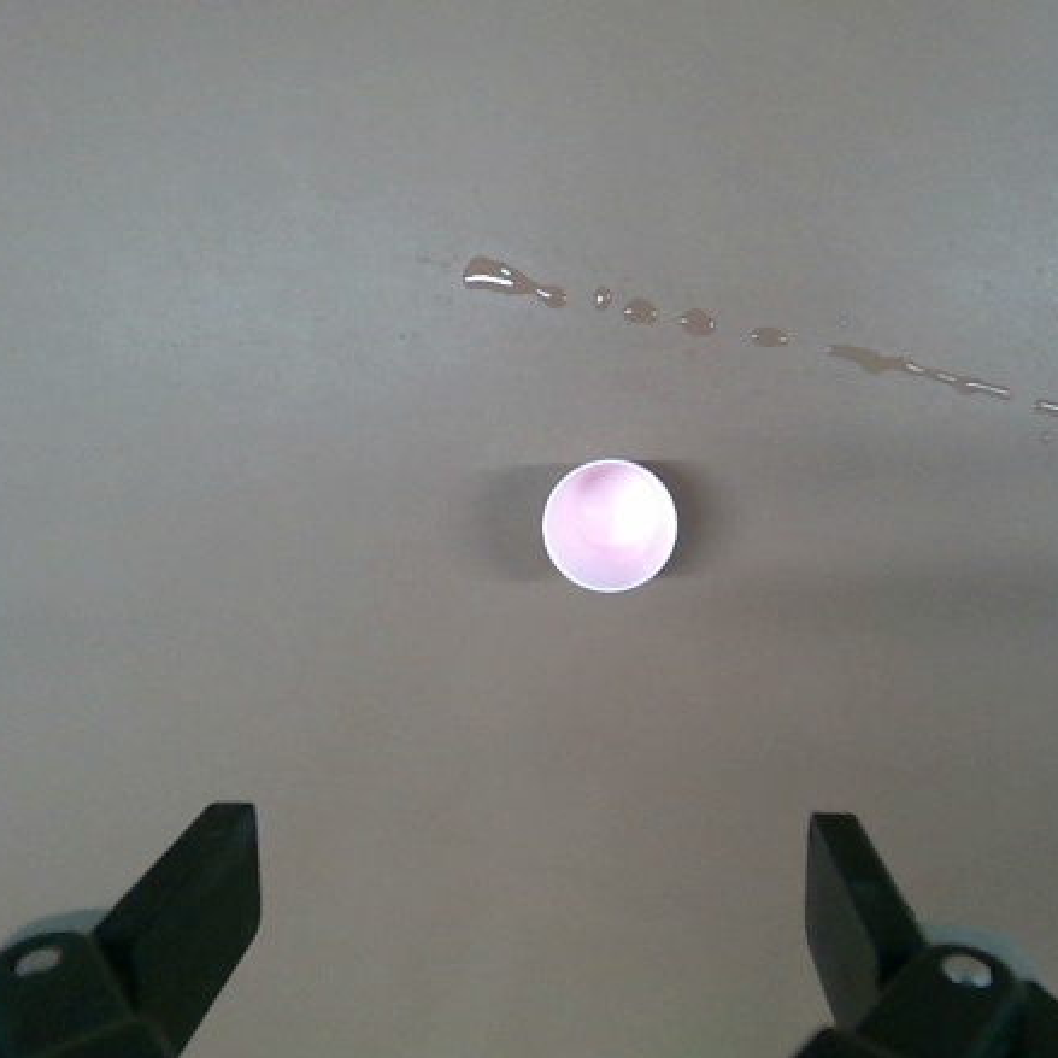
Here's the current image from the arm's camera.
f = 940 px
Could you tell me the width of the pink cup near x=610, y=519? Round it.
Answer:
Around 8 centimeters.
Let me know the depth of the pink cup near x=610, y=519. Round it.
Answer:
Around 61 centimeters.
